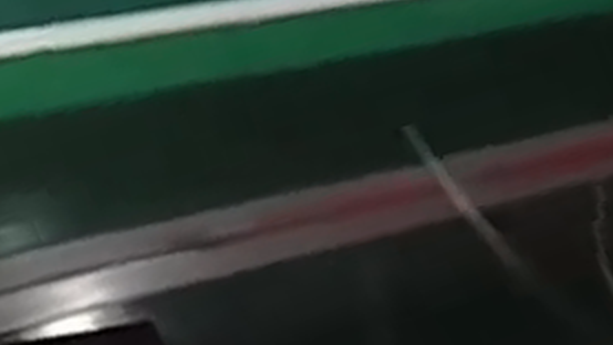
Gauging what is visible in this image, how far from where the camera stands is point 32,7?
1.921 m

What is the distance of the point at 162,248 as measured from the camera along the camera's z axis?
3.484ft

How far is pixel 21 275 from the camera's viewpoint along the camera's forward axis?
3.472 feet

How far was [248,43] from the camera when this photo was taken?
6.254 ft
